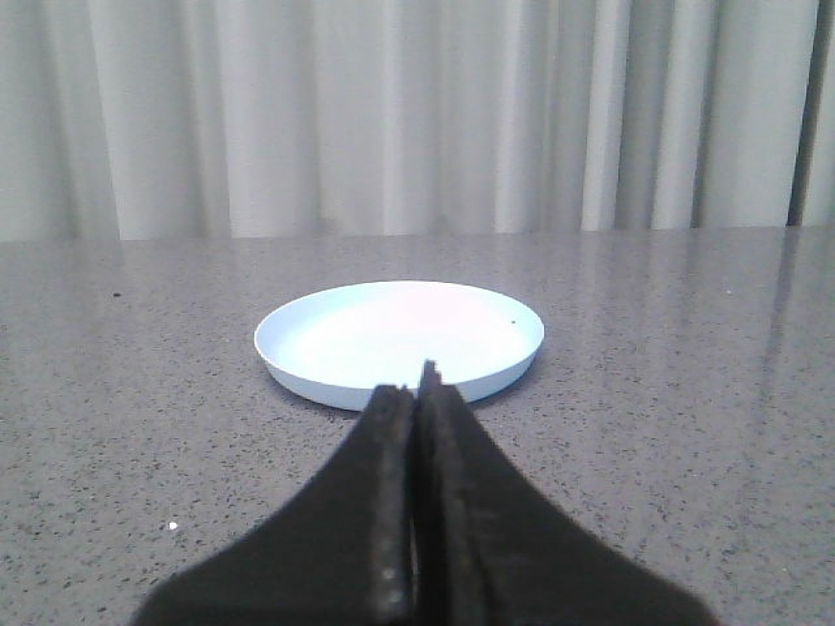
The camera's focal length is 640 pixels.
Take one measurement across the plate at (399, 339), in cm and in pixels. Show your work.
Actual size ≈ 17.8 cm
Edges: (258, 353), (544, 333)
Size in pixels = √((544 − 258)² + (353 − 333)²) = 287 px
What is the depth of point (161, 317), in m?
0.502
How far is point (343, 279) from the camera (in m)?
0.591
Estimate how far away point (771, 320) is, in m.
0.471
